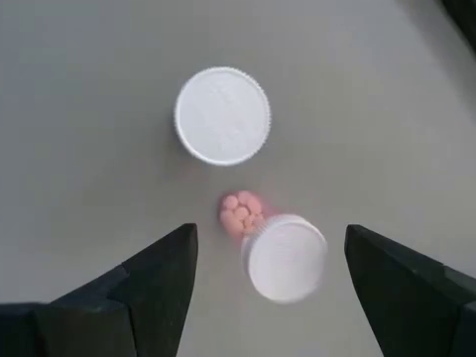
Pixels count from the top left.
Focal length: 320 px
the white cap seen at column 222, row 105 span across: 25 millimetres.
